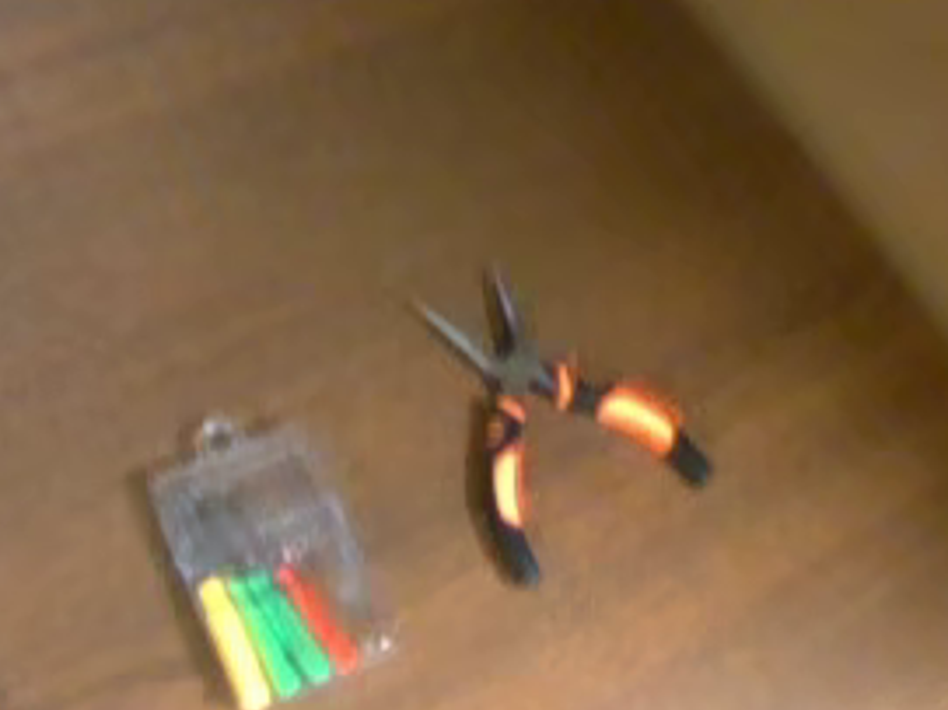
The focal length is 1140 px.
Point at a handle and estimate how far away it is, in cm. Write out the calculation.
Position in the image: (620, 407)
Edge pixels: (557, 369), (709, 462)
Apparent size = sqrt((709 - 557)**2 + (462 - 369)**2) = 178 px
Physical size ~ 8.9 cm
Distance from the camera = focal length * physical size / apparent size = 1140 * 8.9 / 178 = 57.0 cm
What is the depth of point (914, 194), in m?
0.628
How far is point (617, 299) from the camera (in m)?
0.604
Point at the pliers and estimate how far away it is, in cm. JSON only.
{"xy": [529, 375], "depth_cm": 56.7}
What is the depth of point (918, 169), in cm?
61.7
